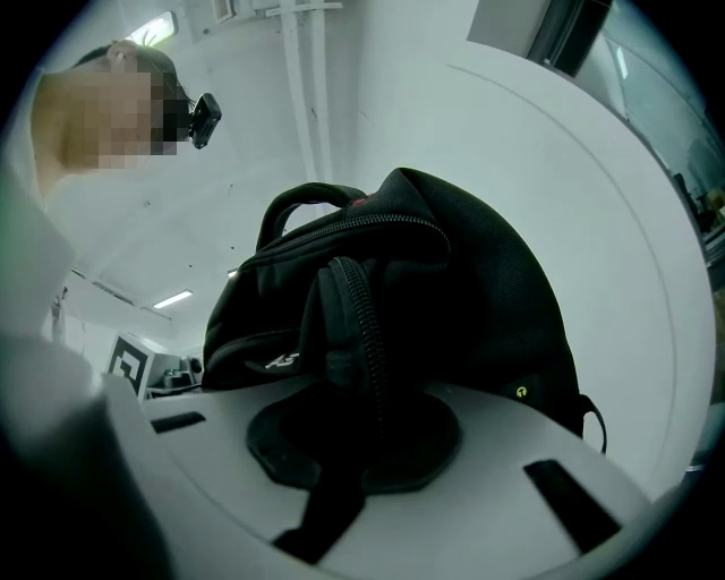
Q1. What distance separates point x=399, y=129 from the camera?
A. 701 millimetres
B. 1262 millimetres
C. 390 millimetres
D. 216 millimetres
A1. A

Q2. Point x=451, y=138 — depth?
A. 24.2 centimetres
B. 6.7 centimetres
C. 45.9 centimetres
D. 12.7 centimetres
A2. C

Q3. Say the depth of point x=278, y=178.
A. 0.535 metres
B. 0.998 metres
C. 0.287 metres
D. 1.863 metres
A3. D

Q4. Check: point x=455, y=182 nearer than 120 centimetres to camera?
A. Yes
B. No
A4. A

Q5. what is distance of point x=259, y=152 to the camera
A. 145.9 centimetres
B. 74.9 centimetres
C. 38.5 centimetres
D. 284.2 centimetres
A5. A

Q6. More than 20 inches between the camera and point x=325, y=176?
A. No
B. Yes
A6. B

